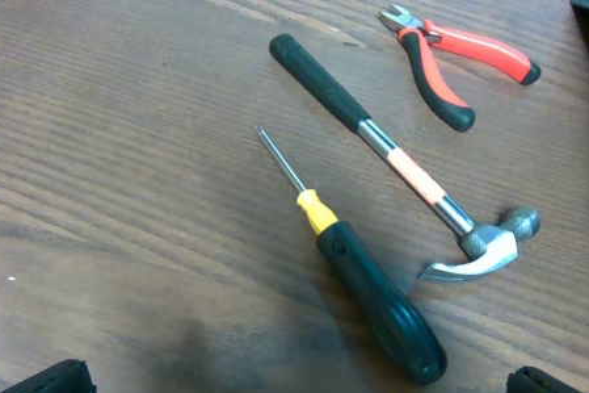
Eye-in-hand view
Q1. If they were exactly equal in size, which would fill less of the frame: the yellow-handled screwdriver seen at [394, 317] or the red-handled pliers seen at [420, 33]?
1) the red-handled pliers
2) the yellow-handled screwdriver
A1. 1)

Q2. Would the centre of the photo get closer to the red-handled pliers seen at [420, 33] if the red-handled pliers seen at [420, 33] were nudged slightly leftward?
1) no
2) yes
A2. 2)

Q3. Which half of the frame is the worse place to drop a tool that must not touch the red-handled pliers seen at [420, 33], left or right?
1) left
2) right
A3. 2)

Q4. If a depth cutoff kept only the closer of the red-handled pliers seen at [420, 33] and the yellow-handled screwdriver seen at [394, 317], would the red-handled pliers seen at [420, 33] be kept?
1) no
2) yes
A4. 1)

